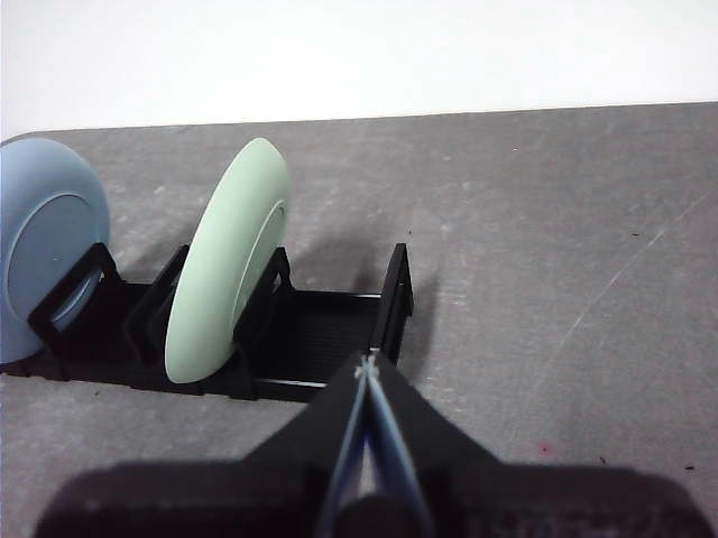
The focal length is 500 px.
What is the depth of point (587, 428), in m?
0.365
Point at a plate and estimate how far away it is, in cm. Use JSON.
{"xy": [240, 230], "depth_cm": 32.1}
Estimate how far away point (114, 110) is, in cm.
89.1
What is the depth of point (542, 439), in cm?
36.4
